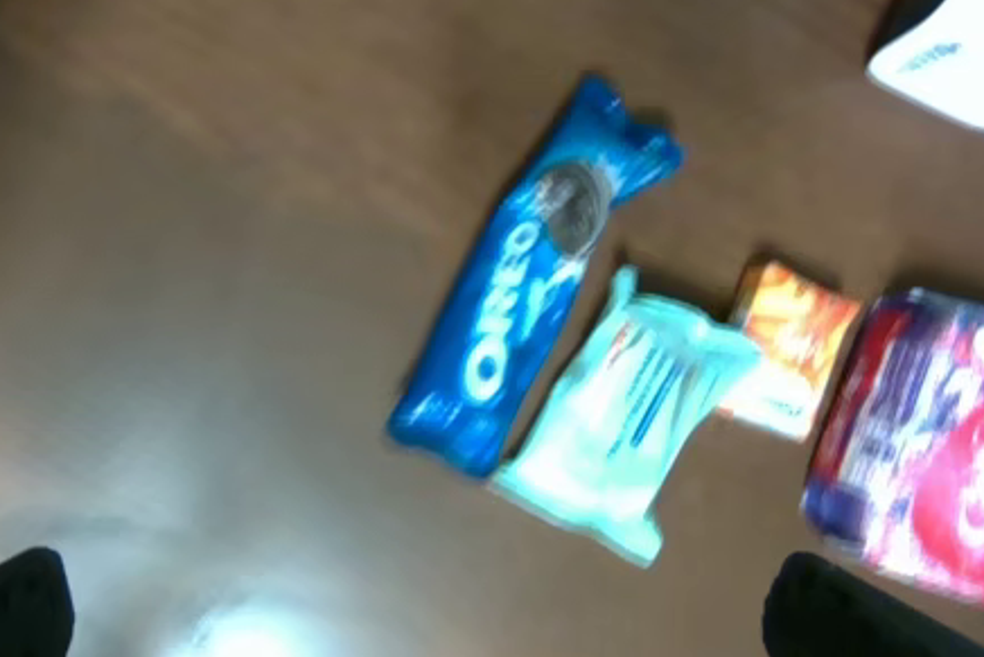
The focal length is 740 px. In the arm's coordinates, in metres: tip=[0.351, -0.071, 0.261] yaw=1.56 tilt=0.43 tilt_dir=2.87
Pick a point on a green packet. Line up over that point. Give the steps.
Green packet: pixel (657, 366)
Where the gripper would land: (346, 379)
Error right in the image ≈ 0.141 m
Error up in the image ≈ 0.010 m
Image right, in the arm's axes = (cos(yaw), sin(yaw)) = (cos(1.56), sin(1.56)) = (0.011, 1.000)
Image up, in the arm's axes = (-sin(yaw), cos(yaw)) = (-1.000, 0.011)
Move = error right × image right + error up × image up = 0.141 × (0.011, 1.000) + 0.010 × (-1.000, 0.011) = (-0.008, 0.141) m
Goal = tip + move = (0.351, -0.071) + (-0.008, 0.141) = (0.343, 0.070) m
Distance to move = √((-0.008)² + 0.141²) = 0.141 m
Lined up to begin with (within 0.02 m)? 0.141 ≥ 0.02, so no
